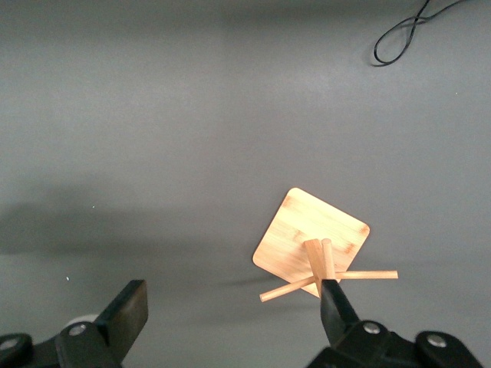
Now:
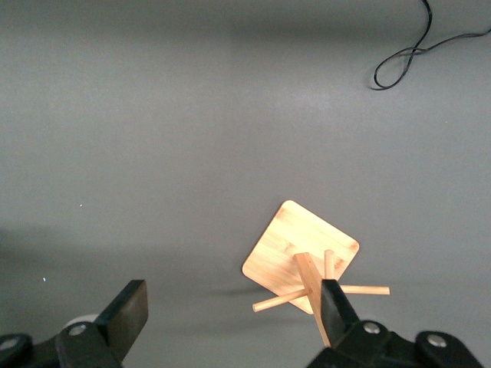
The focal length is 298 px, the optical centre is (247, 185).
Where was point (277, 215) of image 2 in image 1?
[283, 204]
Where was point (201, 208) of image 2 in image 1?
[207, 201]
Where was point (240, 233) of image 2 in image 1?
[248, 223]
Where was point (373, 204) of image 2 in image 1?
[381, 185]
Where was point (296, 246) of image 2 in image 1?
[305, 233]
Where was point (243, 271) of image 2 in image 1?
[254, 261]
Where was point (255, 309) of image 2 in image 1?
[262, 299]
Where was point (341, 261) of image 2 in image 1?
[352, 246]
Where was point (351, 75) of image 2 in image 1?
[350, 53]
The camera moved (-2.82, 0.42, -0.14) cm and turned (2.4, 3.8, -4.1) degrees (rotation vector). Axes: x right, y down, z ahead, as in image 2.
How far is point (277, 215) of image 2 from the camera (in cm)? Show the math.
Match in image 1: (283, 204)
Lens distortion: small
With the camera's turn undone = (283, 204) rotated by (-2.4, -3.8, 4.1) degrees = (261, 218)
Parallax in x = 261 - 277 = -16 px
Pixels from centre = 261 - 247 = 14 px
Depth = (focal length · move right - pixels from centre · move ahead) / parallax = (298 · (-2.82) - 14 · (-0.14)) / (-16) = (-840.36 - (-1.96)) / (-16) = -838.4 / (-16) = 52.4 cm
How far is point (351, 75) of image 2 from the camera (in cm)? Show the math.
Match in image 1: (350, 53)
Lens distortion: small
With the camera's turn undone = (350, 53) rotated by (-2.4, -3.8, 4.1) degrees = (335, 77)
Parallax in x = 335 - 351 = -16 px
Pixels from centre = 335 - 247 = 88 px
Depth = (focal length · move right - pixels from centre · move ahead) / parallax = (298 · (-2.82) - 88 · (-0.14)) / (-16) = (-840.36 - (-12.32)) / (-16) = -828.04 / (-16) = 51.8 cm
